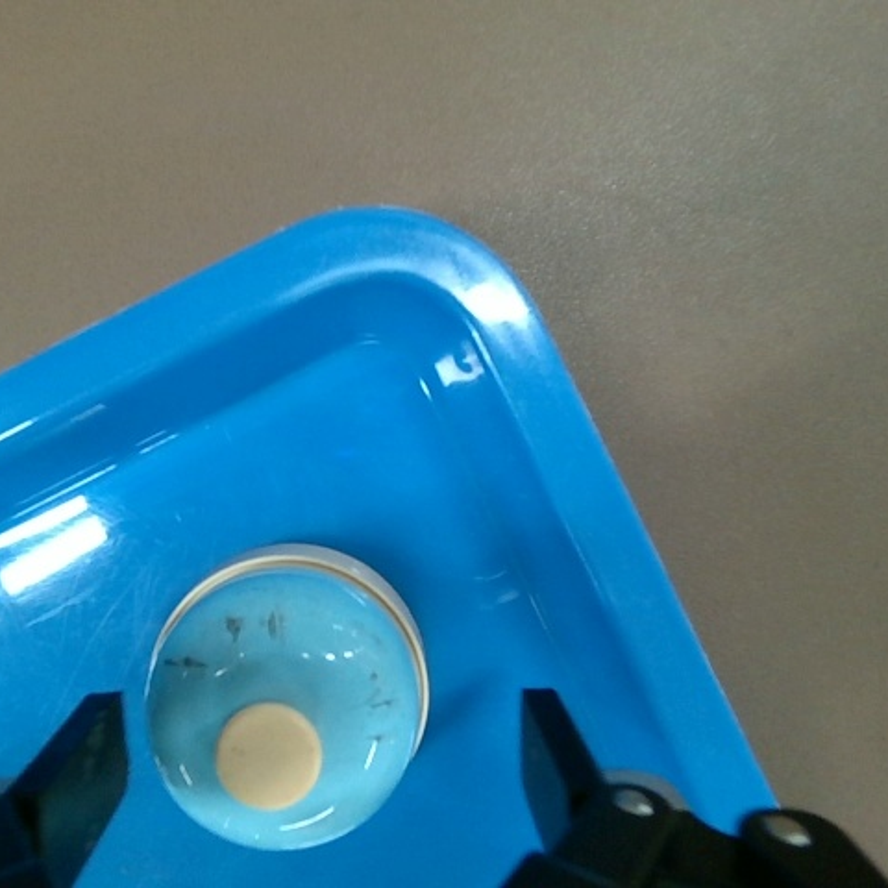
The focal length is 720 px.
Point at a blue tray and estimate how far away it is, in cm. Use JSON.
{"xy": [550, 426], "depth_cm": 14.2}
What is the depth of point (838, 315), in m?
0.171
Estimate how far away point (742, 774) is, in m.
0.145
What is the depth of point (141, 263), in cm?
17.3
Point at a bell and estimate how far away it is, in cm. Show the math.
Pixel: (285, 694)
Opposite edges: (287, 544), (287, 850)
Size in pixels = 850 - 544 = 306 px
Real size ≈ 6.3 cm
Distance = focal length · real size / size in pixels = 720 · 6.3 / 306 = 14.8 cm
